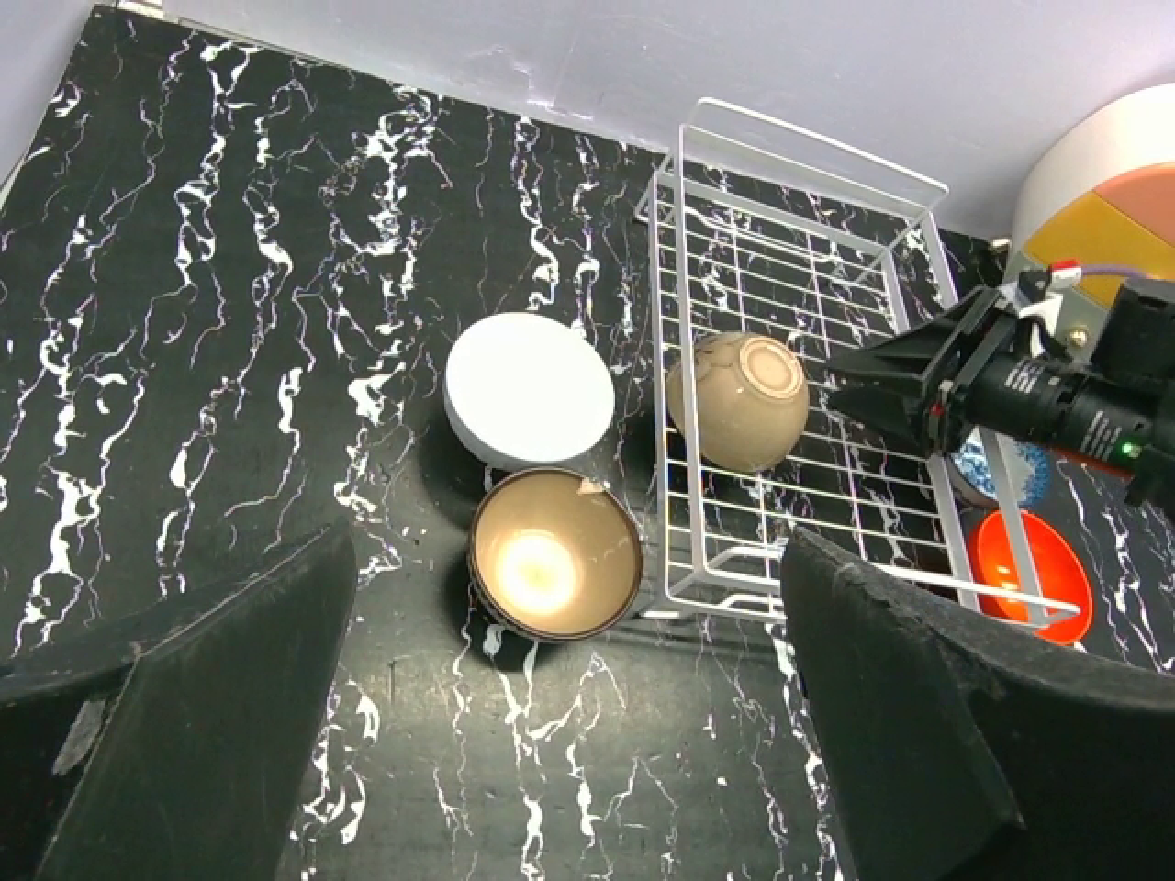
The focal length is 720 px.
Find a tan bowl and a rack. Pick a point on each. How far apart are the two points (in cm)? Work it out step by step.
Tan bowl: at (553, 540), depth: about 49.2 cm
Rack: at (753, 202), depth: about 71.7 cm
Difference in the image plane: about 36.3 cm
Depth difference = 71.7 - 49.2 = 22.5 cm
Distance = sqrt(difference in the image plane^2 + depth difference^2) = sqrt(36.3^2 + 22.5^2) = 42.7 cm
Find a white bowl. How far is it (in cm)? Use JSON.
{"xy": [527, 386], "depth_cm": 48.8}
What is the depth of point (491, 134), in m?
0.682
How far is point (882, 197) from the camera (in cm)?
81.4
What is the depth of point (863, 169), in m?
0.797
